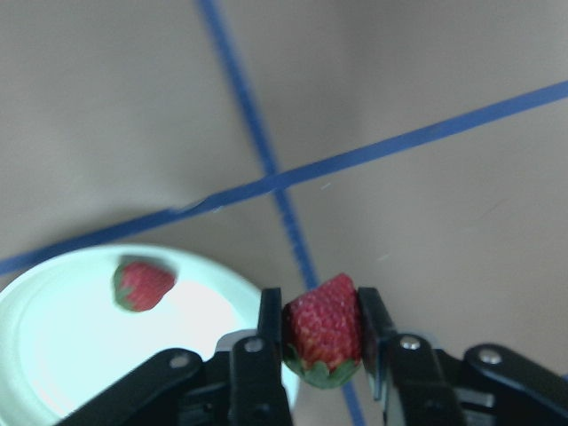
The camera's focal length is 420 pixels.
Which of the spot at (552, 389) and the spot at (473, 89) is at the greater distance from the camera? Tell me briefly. The spot at (473, 89) is the farther one.
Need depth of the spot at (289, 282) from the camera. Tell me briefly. Around 27.1 centimeters.
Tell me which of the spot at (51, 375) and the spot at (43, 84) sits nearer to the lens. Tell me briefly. Looks like the spot at (43, 84).
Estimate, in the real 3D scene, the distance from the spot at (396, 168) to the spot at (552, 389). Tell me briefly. ~17.0 centimeters
